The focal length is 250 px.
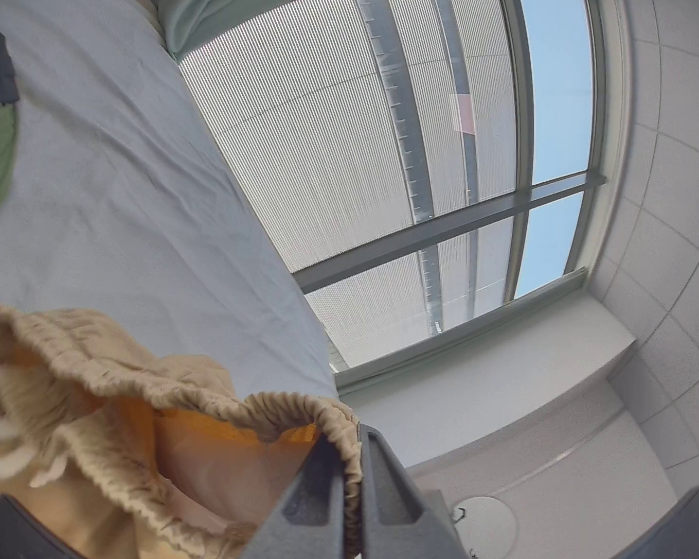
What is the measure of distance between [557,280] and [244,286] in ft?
8.784

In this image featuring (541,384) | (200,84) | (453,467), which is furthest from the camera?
(453,467)

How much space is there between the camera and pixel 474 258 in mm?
1719

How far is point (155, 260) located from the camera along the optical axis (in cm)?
37.9

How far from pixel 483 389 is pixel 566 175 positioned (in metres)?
1.855

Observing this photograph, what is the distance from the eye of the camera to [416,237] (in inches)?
58.52

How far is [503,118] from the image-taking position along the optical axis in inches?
47.71

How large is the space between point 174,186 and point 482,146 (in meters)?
1.549

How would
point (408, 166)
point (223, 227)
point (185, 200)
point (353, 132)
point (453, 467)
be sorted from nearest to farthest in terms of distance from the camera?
point (185, 200) → point (223, 227) → point (353, 132) → point (408, 166) → point (453, 467)

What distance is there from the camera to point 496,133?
49.89 inches

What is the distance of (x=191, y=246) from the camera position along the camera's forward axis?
51.5cm

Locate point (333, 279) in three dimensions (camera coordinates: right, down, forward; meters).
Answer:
(-0.094, 0.000, 1.484)

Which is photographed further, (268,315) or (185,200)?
(268,315)

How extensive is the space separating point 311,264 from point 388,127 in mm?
886

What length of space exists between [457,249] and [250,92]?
1481 millimetres

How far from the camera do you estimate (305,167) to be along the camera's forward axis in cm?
117.5

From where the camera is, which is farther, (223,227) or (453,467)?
(453,467)

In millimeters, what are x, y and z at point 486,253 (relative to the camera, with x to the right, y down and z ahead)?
(1008, -199, 1730)

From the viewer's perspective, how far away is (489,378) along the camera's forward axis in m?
1.792

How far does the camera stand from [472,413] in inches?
64.87

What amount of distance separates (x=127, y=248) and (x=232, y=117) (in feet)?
2.994

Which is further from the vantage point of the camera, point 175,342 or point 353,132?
point 353,132

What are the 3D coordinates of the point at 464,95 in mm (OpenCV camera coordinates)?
(601, -978, 1096)
